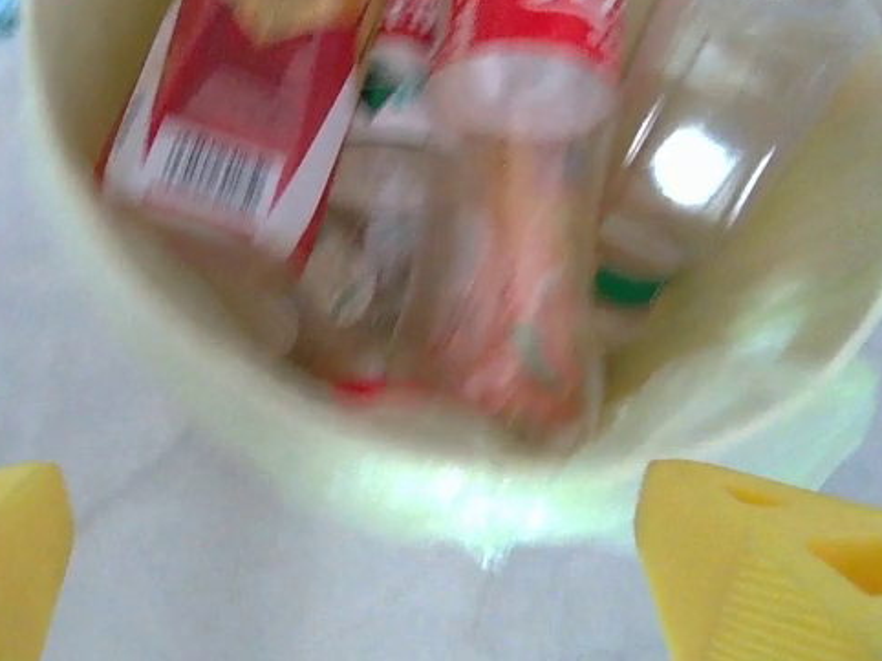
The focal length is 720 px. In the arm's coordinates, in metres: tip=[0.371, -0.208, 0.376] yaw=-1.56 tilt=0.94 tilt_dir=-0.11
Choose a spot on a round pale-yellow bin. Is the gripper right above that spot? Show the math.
Round pale-yellow bin: at (802, 284)
Spot straight below the gripper: (256, 574)
Offset right in the image ≈ 0.151 m
Offset up in the image ≈ 0.070 m
Image right, in the arm's axes = (cos(yaw), sin(yaw)) = (cos(-1.56), sin(-1.56)) = (0.011, -1.000)
Image up, in the arm's axes = (-sin(yaw), cos(yaw)) = (1.000, 0.011)
Move = offset right · image right + offset up · image up = 0.151 · (0.011, -1.000) + 0.070 · (1.000, 0.011) = (0.072, -0.150) m
Target = tip + move = (0.371, -0.208) + (0.072, -0.150) = (0.443, -0.358) m
Distance to move = √(0.072² + (-0.150)²) = 0.166 m
Lined up (within 0.02 m)? 0.166 ≥ 0.02, so no
